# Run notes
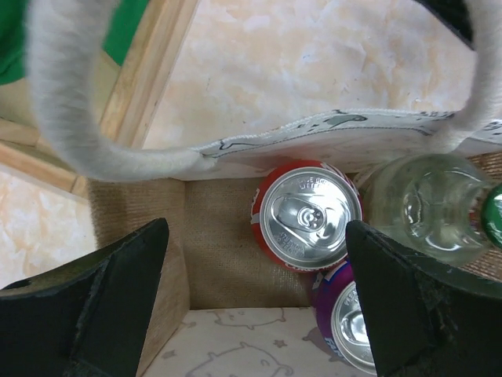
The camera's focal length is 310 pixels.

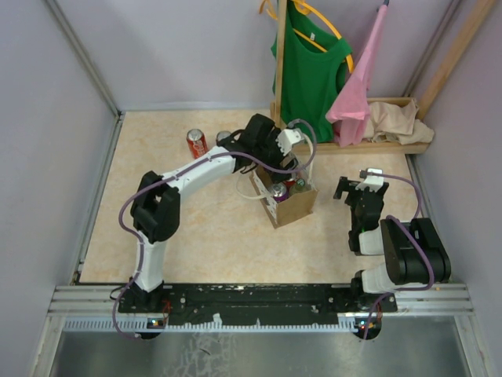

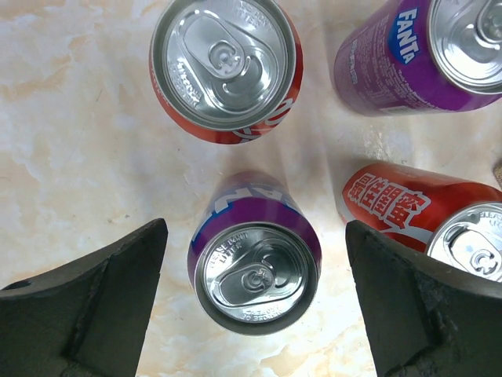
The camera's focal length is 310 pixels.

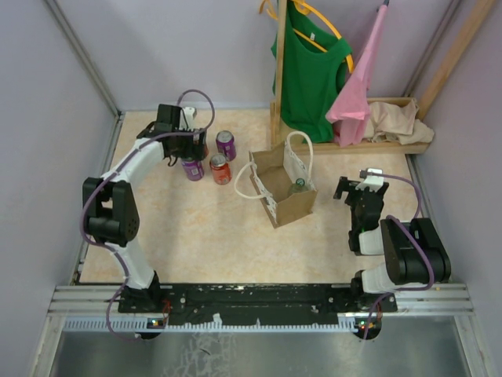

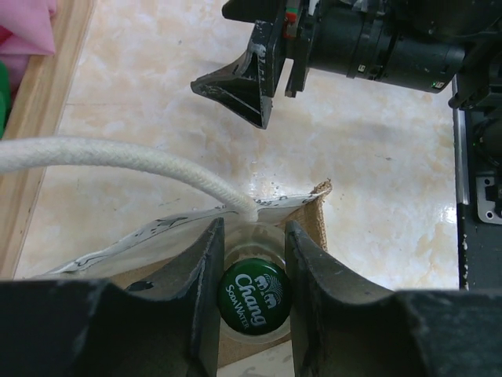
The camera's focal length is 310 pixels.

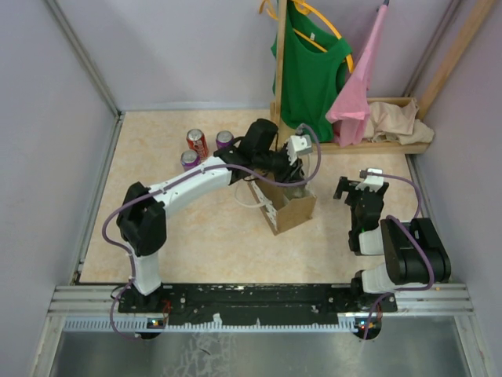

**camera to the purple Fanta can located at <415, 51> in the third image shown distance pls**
The depth at the purple Fanta can located at <415, 51> in the third image shown is 0.123 m.

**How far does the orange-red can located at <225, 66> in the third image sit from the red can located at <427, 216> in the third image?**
The red can located at <427, 216> in the third image and the orange-red can located at <225, 66> in the third image are 0.109 m apart.

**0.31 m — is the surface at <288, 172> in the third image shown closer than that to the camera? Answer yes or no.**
yes

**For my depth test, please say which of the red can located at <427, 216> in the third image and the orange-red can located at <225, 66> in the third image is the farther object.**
Of the red can located at <427, 216> in the third image and the orange-red can located at <225, 66> in the third image, the more remote from the camera is the red can.

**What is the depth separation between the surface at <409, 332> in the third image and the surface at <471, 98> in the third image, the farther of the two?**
The additional distance from the camera to the surface at <471, 98> in the third image, beyond the surface at <409, 332> in the third image, is 0.038 m.

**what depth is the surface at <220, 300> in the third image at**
The depth at the surface at <220, 300> in the third image is 0.134 m.

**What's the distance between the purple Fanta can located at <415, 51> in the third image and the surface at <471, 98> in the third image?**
The Euclidean distance from the purple Fanta can located at <415, 51> in the third image to the surface at <471, 98> in the third image measures 0.030 m.

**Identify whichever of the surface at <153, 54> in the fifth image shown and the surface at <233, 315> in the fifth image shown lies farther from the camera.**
In terms of distance to the camera, between the surface at <153, 54> in the fifth image shown and the surface at <233, 315> in the fifth image shown the larger belongs to the surface at <153, 54> in the fifth image shown.

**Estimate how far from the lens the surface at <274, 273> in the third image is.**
Judging by eye, the surface at <274, 273> in the third image is 0.131 m from the camera.

